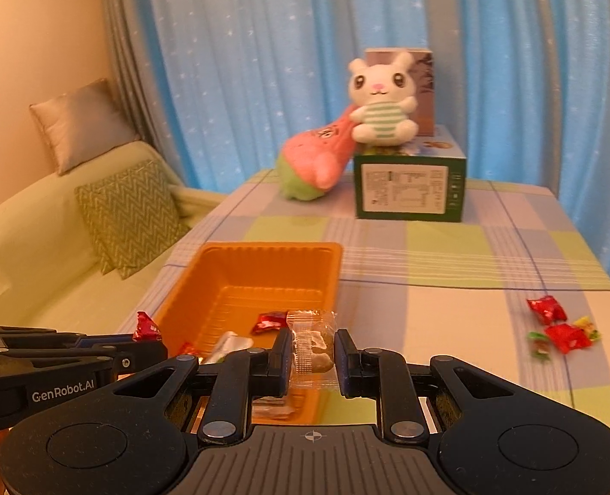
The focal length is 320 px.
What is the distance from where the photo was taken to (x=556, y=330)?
301 mm

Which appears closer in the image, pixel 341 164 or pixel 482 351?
pixel 482 351

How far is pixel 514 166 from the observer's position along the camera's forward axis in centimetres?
73.4

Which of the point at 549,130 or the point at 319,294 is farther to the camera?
the point at 549,130

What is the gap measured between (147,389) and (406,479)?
0.07 metres

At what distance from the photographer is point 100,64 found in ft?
3.98

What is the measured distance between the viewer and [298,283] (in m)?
0.46

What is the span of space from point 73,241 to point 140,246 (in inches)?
12.17

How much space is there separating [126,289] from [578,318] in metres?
1.29

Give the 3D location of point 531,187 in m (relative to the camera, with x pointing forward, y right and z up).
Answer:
(0.652, 0.566, 0.157)

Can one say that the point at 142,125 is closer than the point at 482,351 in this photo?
No

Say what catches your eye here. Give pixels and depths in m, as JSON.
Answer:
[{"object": "checked-cloth table", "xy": [442, 264], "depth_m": 0.466}, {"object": "orange tray", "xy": [211, 281], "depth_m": 0.466}]

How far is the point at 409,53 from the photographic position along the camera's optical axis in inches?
19.99

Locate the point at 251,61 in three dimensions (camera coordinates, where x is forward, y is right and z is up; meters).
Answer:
(0.963, -0.187, 0.639)

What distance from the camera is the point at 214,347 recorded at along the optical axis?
0.37 meters

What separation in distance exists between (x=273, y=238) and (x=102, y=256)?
967 mm

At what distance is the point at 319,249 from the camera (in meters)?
0.44

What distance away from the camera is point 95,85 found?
1.20 meters
